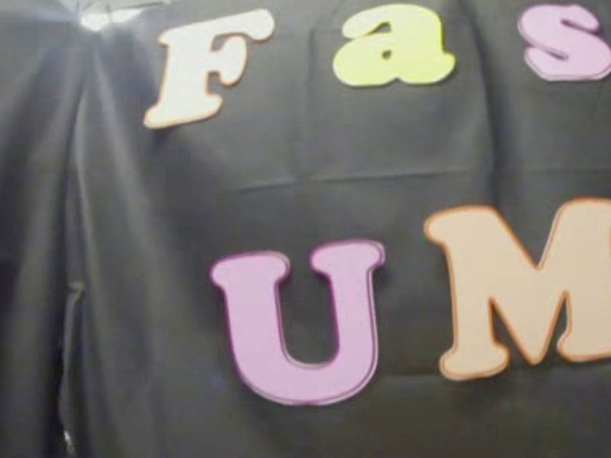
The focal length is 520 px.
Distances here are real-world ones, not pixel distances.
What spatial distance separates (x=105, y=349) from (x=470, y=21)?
0.96 meters

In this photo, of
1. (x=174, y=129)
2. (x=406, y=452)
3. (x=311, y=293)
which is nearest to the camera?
(x=406, y=452)

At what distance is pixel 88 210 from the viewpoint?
0.90 metres

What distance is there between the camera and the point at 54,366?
2.603 ft

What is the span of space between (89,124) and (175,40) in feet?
0.89

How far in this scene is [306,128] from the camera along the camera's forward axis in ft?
2.99

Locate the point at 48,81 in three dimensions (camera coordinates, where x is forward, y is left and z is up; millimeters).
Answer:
(955, 534, 374)

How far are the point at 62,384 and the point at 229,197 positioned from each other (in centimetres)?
45.9

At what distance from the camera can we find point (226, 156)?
919 mm

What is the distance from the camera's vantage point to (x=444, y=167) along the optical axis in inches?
33.12

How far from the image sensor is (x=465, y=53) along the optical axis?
2.982ft

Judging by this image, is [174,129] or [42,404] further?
[174,129]

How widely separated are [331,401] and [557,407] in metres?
0.35

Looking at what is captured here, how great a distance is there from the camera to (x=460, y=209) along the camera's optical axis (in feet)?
2.67

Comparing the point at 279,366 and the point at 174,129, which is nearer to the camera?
the point at 279,366

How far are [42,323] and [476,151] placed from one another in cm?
79.6

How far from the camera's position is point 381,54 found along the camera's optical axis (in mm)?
937

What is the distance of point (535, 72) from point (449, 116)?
0.21 m

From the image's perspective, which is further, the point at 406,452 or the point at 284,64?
the point at 284,64

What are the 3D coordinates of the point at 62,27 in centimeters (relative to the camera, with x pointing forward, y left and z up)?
(101.9, 56.0, 55.4)

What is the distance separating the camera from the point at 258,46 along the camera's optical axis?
3.261 ft

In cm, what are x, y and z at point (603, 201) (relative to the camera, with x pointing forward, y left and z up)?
(77.3, -48.8, 7.5)

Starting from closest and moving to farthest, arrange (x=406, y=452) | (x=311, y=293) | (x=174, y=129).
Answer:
(x=406, y=452)
(x=311, y=293)
(x=174, y=129)
